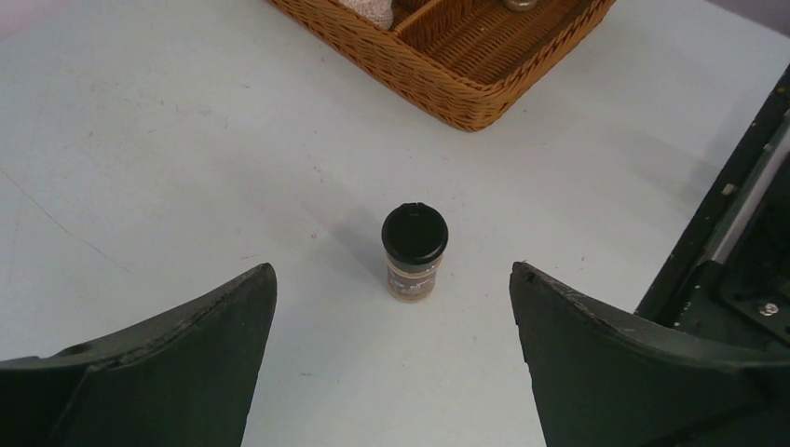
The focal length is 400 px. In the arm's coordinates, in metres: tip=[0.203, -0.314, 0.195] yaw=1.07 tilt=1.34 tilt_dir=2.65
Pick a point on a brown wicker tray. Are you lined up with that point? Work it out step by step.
Brown wicker tray: pixel (465, 51)
Spot straight below the gripper: (396, 351)
Error right in the picture ≈ 0.076 m
Error up in the picture ≈ 0.312 m
Picture right, in the arm's axes = (cos(yaw), sin(yaw)) = (cos(1.07), sin(1.07)) = (0.480, 0.877)
Picture up, in the arm's axes = (-sin(yaw), cos(yaw)) = (-0.877, 0.480)
Move = error right · picture right + error up · picture up = 0.076 · (0.480, 0.877) + 0.312 · (-0.877, 0.480) = (-0.237, 0.216) m
Goal = tip + move = (0.203, -0.314) + (-0.237, 0.216) = (-0.034, -0.098) m
Length of the move = √((-0.237)² + 0.216²) = 0.321 m
Lined up (within 0.02 m)? 0.321 ≥ 0.02, so no
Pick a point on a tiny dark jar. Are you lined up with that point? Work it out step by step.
Tiny dark jar: pixel (415, 225)
Spot straight below the gripper: (396, 351)
Error right in the picture ≈ 0.013 m
Error up in the picture ≈ 0.058 m
Picture right, in the arm's axes = (cos(yaw), sin(yaw)) = (cos(1.07), sin(1.07)) = (0.480, 0.877)
Picture up, in the arm's axes = (-sin(yaw), cos(yaw)) = (-0.877, 0.480)
Move = error right · picture right + error up · picture up = 0.013 · (0.480, 0.877) + 0.058 · (-0.877, 0.480) = (-0.045, 0.039) m
Goal = tip + move = (0.203, -0.314) + (-0.045, 0.039) = (0.158, -0.275) m
Length of the move = √((-0.045)² + 0.039²) = 0.060 m
Lined up (within 0.02 m)? 0.060 ≥ 0.02, so no
